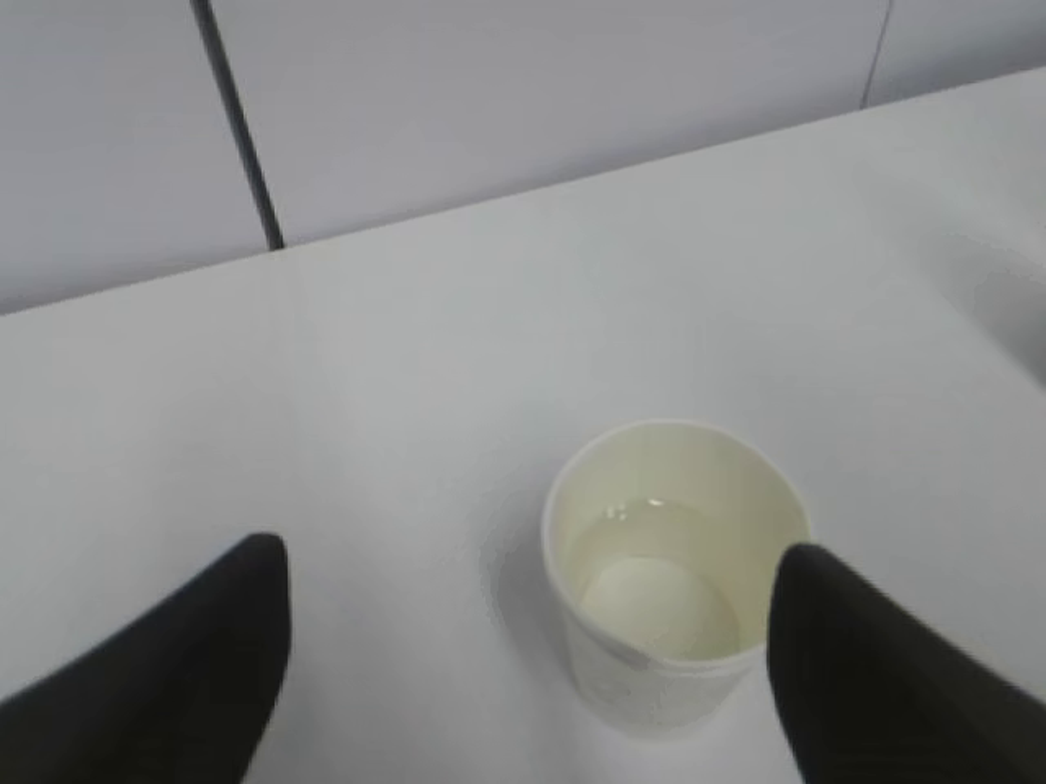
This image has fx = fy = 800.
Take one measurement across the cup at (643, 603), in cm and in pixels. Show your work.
Real span ~ 9.7 cm
Endpoints: (599, 714), (714, 429)
Span in pixels = sqrt((714 - 599)**2 + (714 - 429)**2) = 307 px
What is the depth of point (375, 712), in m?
0.26
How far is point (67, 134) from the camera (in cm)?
37.1
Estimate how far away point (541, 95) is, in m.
0.45
